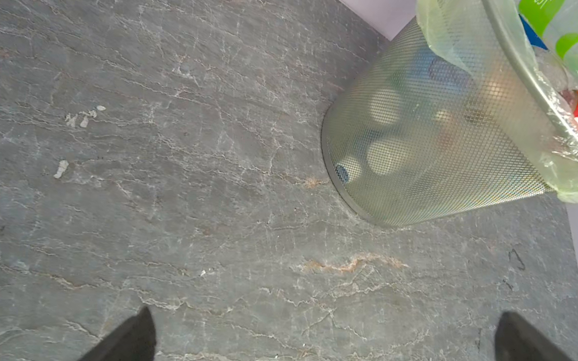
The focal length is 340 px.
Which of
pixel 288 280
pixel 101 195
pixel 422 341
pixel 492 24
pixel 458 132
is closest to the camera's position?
pixel 492 24

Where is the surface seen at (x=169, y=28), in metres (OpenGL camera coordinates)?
(-0.151, 0.183, -0.433)

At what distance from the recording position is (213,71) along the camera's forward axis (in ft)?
1.459

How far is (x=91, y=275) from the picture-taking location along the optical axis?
327 mm

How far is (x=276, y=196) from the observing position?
43.3cm

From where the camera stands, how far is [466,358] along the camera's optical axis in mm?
499

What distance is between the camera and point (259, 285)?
392mm

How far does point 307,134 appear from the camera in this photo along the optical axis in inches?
19.17

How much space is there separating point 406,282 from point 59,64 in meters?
0.489

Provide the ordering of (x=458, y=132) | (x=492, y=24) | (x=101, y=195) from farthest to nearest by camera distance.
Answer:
(x=101, y=195) > (x=458, y=132) > (x=492, y=24)

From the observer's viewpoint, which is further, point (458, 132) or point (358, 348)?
point (358, 348)

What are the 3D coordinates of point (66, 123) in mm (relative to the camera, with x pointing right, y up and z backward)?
(-217, 55, -351)

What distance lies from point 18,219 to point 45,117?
9.2cm

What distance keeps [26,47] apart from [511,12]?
0.443m

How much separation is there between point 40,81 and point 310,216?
1.047 ft

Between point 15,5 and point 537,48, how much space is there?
1.671 feet

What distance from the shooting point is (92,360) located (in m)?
0.083

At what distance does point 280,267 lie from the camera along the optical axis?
16.12 inches

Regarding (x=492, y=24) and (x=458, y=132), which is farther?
(x=458, y=132)

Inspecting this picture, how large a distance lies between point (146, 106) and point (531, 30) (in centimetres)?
39.6

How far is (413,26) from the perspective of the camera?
35.7cm

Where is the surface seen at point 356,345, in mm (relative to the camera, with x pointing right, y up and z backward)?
(83, -181, -425)

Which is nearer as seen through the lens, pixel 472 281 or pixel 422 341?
pixel 422 341
